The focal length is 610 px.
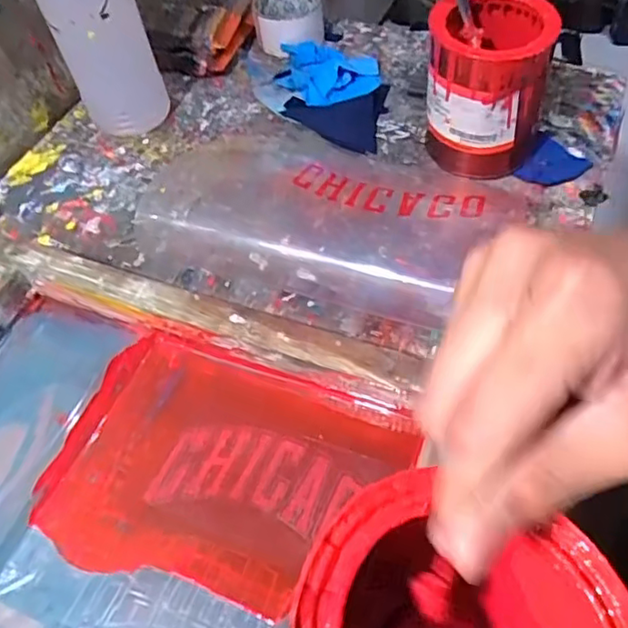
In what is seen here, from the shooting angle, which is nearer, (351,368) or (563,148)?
(351,368)

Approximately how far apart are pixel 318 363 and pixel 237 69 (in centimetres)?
42.4

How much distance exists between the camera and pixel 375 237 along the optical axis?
1.831ft

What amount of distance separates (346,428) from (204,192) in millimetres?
279

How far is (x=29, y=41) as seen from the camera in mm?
630

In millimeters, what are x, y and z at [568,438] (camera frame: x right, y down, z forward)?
(69, 33, 163)

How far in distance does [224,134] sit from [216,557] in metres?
0.411

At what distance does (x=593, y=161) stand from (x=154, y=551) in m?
0.510

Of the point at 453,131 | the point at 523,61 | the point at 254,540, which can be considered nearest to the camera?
the point at 254,540

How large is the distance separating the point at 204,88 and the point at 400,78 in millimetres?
225

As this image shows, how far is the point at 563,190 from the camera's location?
56.0 centimetres

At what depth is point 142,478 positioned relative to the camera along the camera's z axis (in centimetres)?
45.5

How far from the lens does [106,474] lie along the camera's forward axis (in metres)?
0.459

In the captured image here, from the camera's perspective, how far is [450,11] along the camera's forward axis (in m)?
0.509

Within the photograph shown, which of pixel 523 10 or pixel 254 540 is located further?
pixel 523 10

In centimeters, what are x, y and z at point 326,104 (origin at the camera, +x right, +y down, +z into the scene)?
(1.5, -22.6, 65.0)

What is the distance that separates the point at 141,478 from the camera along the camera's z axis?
0.456m

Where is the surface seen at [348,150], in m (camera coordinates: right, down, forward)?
(0.037, -0.170, 0.624)

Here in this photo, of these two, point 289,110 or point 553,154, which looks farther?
point 289,110

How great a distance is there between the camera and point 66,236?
596mm

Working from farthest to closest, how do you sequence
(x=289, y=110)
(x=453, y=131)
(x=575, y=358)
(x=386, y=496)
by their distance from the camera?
1. (x=289, y=110)
2. (x=453, y=131)
3. (x=386, y=496)
4. (x=575, y=358)

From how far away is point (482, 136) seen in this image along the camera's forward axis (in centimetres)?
53.4

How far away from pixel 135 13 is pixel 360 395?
0.418 m
